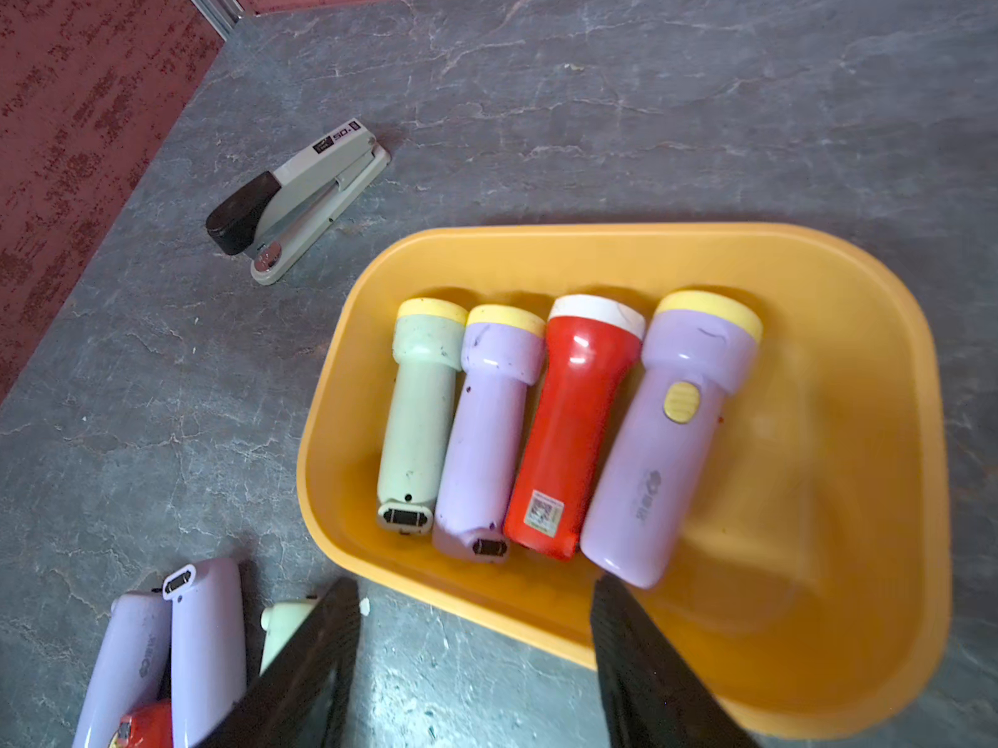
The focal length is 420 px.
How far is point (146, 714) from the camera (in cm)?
23.9
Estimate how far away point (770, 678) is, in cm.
13.9
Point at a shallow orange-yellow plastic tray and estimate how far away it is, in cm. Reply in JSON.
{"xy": [799, 603], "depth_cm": 17.3}
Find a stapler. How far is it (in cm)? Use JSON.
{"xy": [257, 222], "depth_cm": 32.8}
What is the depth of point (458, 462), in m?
0.209
